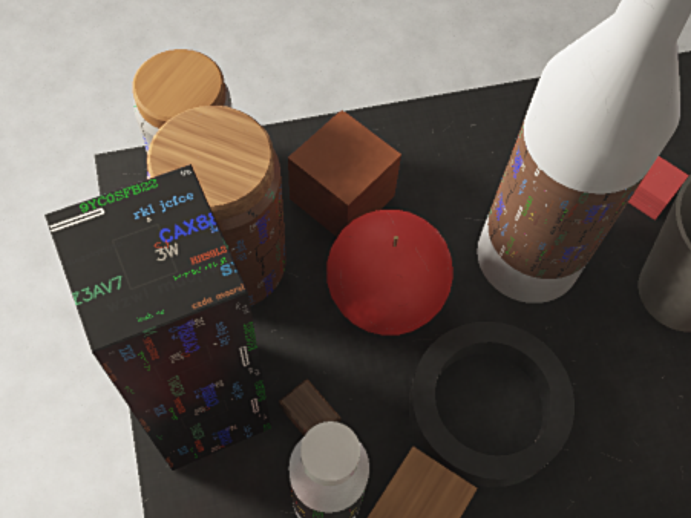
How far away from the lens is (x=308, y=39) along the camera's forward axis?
172.2 cm

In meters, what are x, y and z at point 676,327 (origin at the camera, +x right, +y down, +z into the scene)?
(0.233, 0.048, 0.583)

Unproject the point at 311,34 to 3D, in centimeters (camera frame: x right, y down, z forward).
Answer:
(-6.9, -46.0, 172.8)

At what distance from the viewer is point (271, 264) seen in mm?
550

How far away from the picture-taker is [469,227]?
24.40 inches

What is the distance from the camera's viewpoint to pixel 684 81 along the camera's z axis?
689 mm

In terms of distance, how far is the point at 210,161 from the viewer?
47.4cm

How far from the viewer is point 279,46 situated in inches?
67.33

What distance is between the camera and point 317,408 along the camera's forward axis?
539 millimetres

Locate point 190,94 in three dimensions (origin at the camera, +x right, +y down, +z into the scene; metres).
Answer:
(-0.097, -0.103, 0.527)

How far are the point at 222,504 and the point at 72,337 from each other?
0.968m

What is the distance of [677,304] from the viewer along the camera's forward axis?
553 millimetres

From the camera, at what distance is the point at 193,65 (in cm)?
53.7
